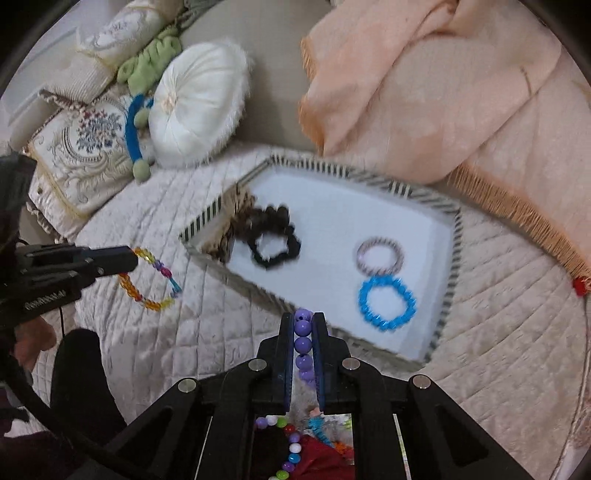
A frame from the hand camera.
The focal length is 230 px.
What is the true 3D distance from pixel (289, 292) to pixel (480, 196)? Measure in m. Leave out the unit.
0.325

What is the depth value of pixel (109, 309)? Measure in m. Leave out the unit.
0.256

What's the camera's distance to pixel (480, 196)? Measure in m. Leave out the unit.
0.261

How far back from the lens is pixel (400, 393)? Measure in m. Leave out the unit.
0.064

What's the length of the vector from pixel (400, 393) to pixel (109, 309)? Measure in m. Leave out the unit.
0.379

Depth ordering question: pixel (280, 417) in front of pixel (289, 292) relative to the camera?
yes

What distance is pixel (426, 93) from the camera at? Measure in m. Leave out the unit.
0.230

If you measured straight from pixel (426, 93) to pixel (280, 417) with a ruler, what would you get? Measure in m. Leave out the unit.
0.435

